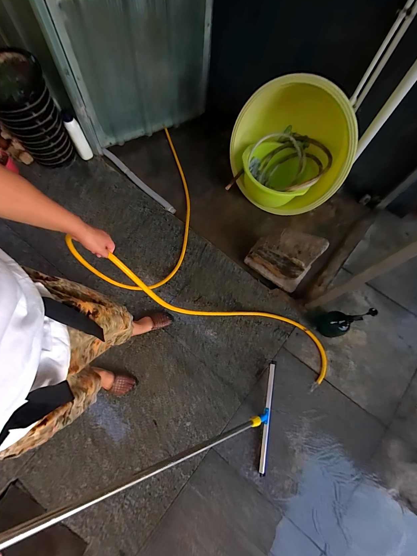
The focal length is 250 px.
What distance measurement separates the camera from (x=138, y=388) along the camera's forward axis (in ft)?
3.81

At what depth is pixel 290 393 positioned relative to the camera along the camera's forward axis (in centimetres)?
120.6

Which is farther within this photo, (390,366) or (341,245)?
(341,245)

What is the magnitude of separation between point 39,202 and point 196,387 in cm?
103.4

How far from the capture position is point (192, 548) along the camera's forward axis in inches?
38.06

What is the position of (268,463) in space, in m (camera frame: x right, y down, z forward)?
(0.266, 0.840, 1.095)

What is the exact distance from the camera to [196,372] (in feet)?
3.97

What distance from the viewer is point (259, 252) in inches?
53.27

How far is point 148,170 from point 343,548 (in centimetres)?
211.5

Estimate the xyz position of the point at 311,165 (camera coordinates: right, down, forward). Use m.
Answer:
(0.587, -0.641, 1.479)

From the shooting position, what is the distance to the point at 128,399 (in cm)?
114.3

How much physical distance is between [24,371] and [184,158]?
1589 millimetres

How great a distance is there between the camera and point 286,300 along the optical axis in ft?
4.51

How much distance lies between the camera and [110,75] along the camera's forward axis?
1.29m

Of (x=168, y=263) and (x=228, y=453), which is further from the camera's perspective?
(x=168, y=263)

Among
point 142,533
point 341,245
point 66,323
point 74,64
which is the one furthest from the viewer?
point 341,245

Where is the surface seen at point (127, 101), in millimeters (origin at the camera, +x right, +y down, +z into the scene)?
(-465, -1003, 1430)

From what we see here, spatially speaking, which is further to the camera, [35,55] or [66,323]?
[35,55]

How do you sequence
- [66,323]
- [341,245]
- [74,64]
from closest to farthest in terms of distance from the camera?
[66,323] < [74,64] < [341,245]

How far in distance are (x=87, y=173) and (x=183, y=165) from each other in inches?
24.11

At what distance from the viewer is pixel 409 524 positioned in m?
1.04

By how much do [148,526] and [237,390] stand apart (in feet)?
2.17

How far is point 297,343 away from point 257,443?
0.51 metres
